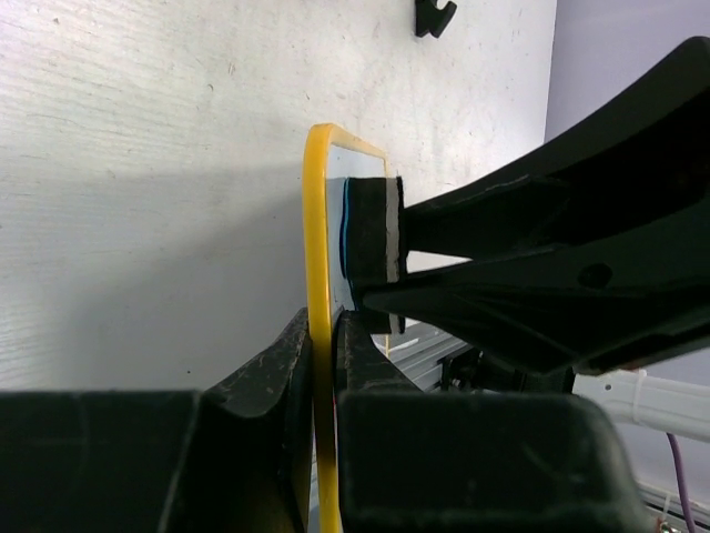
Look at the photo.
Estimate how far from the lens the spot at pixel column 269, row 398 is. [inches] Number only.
2.9
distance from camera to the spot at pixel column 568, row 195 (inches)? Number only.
5.9
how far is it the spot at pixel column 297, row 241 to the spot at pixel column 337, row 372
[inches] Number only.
9.5
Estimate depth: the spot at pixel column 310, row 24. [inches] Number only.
12.1
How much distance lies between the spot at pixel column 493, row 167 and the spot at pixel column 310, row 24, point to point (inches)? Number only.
14.4
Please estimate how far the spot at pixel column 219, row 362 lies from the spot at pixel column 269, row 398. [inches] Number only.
8.8
